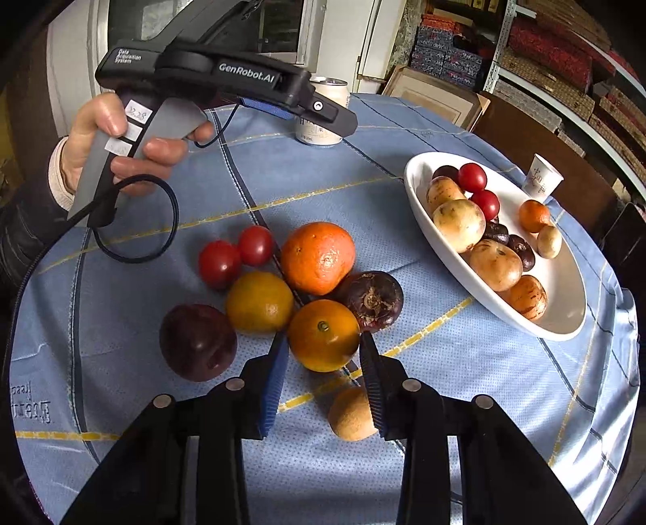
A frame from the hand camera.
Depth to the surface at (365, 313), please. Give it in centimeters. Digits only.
14.0
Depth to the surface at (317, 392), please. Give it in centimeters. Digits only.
12.6
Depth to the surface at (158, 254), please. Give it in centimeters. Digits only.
16.2
